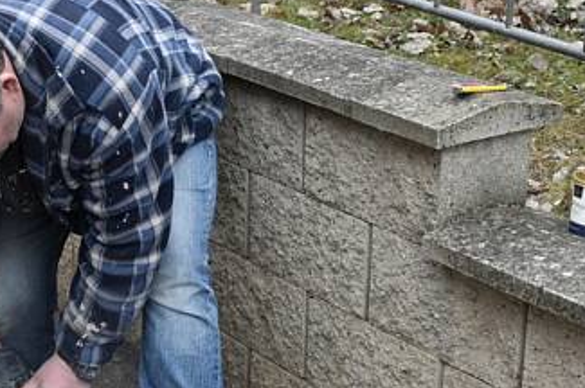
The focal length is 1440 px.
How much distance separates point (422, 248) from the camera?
11.5ft

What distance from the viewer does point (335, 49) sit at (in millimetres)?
3984

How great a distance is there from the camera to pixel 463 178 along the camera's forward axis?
3.47m

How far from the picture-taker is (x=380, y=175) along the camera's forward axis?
11.9ft

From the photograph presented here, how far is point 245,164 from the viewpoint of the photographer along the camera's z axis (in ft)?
13.3

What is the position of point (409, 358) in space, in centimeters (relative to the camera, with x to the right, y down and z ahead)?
(29, 42, 365)

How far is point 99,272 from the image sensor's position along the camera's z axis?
3.45 metres

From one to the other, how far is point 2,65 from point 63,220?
1.86 feet

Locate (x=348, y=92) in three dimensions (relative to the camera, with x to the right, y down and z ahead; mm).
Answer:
(137, -250, 3622)

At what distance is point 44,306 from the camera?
4015 millimetres

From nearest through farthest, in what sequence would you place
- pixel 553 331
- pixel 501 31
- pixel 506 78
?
1. pixel 553 331
2. pixel 501 31
3. pixel 506 78

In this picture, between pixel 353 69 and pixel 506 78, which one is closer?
pixel 353 69

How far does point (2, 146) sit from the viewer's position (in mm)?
3262

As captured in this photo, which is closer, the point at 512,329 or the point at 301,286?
the point at 512,329

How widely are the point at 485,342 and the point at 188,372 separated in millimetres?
759

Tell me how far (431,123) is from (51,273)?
1.25 metres

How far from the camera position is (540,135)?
5.29 metres

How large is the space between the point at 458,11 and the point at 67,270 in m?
1.78

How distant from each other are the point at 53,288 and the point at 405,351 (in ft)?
3.45

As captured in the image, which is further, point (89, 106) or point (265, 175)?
point (265, 175)

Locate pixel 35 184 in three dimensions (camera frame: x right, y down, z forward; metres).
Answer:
(-0.65, -0.03, 3.61)

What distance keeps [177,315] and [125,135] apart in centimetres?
55

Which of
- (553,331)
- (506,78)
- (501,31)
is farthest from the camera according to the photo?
(506,78)
